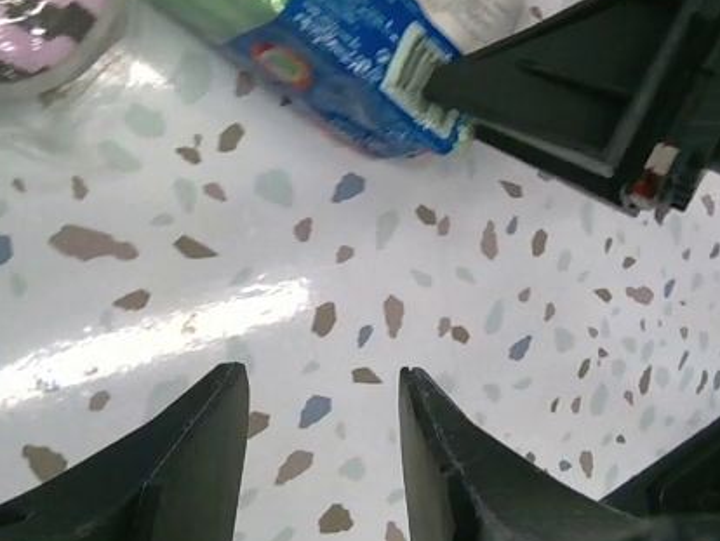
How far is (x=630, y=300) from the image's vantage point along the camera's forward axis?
44.0 cm

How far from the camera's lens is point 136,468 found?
0.290 feet

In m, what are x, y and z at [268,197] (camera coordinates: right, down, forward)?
(-0.039, -0.031, 0.288)

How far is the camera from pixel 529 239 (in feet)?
1.251

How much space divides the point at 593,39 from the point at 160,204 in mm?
169

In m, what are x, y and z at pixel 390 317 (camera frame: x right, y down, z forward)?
(0.015, 0.023, 0.330)

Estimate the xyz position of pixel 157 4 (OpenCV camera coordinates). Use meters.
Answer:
(-0.075, -0.098, 0.248)

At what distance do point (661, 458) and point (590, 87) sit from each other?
0.344 m

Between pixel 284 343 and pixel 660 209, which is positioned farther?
pixel 284 343

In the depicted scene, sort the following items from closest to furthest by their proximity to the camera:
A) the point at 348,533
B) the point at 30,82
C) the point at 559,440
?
the point at 30,82
the point at 348,533
the point at 559,440

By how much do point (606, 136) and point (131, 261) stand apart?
6.99 inches

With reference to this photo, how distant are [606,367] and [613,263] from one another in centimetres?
6.7

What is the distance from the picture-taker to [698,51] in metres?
0.216

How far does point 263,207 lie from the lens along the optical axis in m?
0.287

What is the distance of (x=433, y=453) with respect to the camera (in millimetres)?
94

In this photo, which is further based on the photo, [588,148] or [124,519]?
[588,148]

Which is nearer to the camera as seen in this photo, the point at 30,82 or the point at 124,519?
the point at 124,519

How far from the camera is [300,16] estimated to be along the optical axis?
217 mm

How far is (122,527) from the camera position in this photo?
0.068m

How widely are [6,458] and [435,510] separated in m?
0.207

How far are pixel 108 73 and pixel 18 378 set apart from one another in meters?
0.114

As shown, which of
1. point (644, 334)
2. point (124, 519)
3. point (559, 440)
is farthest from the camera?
point (644, 334)

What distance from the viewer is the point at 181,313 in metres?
0.271
